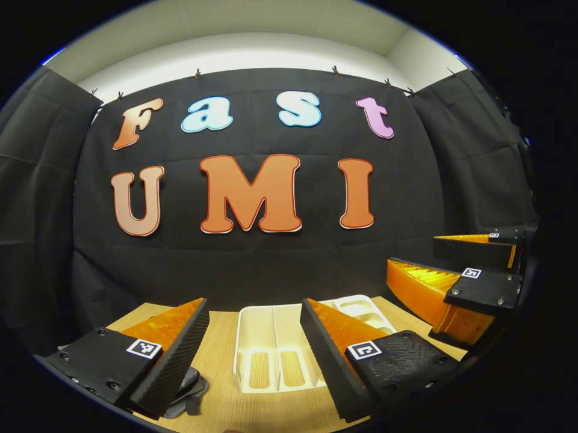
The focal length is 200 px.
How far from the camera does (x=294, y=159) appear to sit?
581 millimetres

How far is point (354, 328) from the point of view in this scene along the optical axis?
0.091m

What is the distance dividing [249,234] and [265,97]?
1.789ft

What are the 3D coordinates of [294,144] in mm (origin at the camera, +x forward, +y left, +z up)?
(576, -24, 261)

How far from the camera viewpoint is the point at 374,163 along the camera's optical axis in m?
0.595

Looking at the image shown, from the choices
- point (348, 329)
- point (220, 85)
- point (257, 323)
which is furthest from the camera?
point (220, 85)

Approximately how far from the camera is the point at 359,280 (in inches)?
24.95

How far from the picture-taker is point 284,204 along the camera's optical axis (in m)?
0.586

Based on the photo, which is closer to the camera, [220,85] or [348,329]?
[348,329]

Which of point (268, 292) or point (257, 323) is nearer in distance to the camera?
point (257, 323)

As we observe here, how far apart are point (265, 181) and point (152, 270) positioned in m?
0.585

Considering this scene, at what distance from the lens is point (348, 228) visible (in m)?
0.635

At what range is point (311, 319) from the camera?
0.362 ft

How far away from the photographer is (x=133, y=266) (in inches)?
22.69

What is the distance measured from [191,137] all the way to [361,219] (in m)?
0.644

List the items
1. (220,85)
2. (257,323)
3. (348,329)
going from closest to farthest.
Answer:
(348,329), (257,323), (220,85)

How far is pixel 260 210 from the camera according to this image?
0.591 m

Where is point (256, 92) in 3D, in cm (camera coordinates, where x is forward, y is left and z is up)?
(54.1, 8.8, 49.9)

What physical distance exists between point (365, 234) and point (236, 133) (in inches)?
22.19

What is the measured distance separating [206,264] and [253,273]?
167 millimetres

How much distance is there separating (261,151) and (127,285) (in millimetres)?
850

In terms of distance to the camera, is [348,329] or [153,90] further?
[153,90]

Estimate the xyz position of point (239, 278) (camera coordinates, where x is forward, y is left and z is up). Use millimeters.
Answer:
(614, 165, -245)
